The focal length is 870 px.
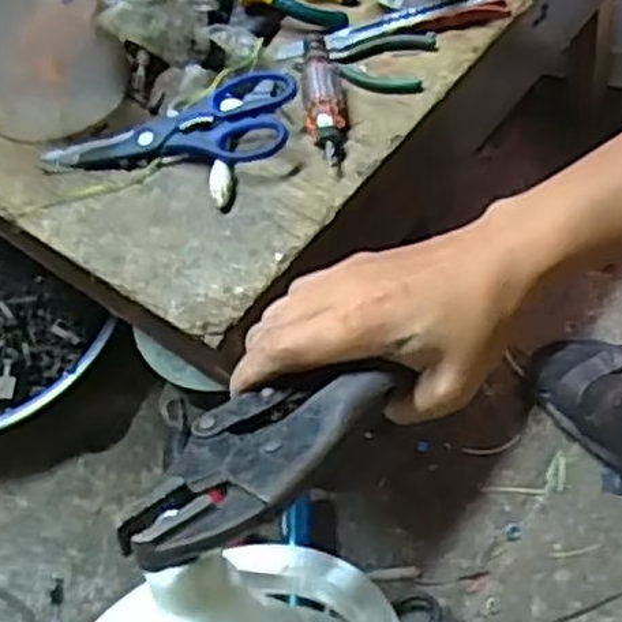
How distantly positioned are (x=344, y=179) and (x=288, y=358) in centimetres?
29.6

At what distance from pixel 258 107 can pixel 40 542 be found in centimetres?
49.5

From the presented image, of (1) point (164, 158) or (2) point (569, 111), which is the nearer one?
(1) point (164, 158)

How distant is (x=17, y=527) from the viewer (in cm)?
92.3

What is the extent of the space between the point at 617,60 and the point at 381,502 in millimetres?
596

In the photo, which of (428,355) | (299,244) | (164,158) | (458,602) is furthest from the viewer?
(458,602)

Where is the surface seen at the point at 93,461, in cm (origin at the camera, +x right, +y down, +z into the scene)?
(-22.1, 15.3, 95.7)

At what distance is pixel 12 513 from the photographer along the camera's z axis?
36.74 inches

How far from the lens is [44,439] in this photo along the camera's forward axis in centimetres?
97.8

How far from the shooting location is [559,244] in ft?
1.284

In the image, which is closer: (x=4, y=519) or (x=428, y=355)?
(x=428, y=355)

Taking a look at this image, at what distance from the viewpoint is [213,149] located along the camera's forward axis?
2.192 feet

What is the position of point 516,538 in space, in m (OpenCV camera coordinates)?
(0.192, 0.211, 0.814)

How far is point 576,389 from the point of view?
81.8 centimetres

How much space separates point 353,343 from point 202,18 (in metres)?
0.398

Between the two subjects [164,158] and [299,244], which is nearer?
[299,244]

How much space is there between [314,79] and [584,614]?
0.512m

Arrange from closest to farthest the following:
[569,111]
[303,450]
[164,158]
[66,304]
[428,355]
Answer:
[303,450] < [428,355] < [164,158] < [66,304] < [569,111]

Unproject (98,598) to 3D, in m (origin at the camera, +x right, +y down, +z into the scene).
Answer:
(-0.192, 0.263, 0.864)

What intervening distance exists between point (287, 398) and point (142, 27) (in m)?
0.388

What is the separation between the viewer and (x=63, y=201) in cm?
69.3

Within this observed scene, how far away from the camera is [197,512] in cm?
32.5

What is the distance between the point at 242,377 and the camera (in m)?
0.396
